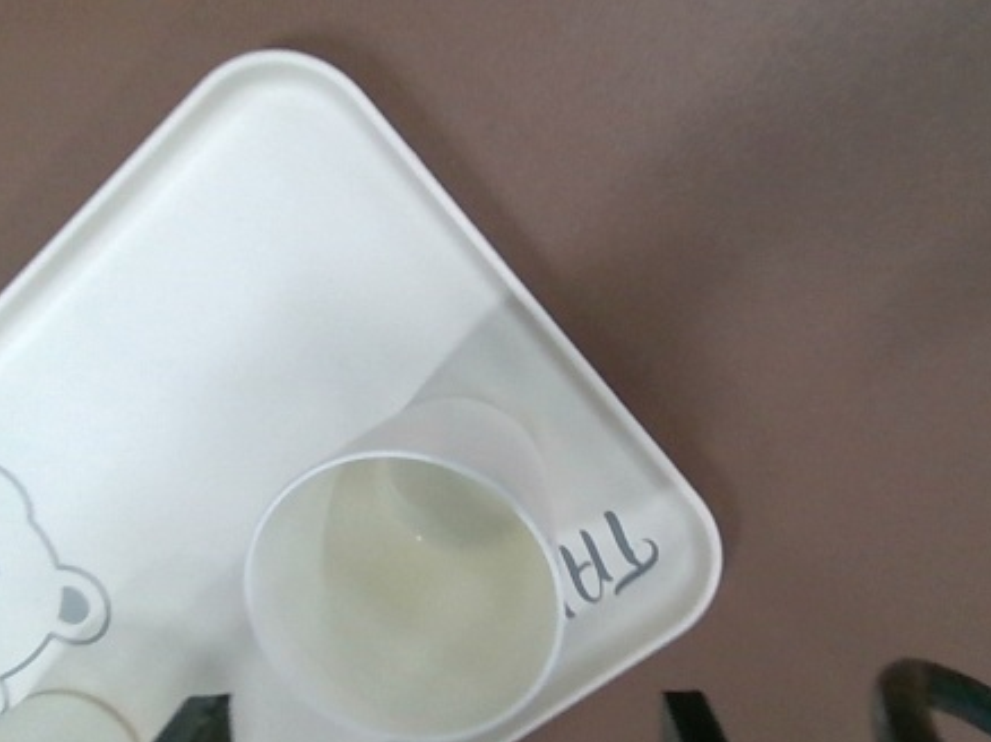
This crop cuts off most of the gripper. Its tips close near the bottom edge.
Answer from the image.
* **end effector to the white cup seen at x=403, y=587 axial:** 11.9 centimetres
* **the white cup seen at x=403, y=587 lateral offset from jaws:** Left: 2.0 centimetres
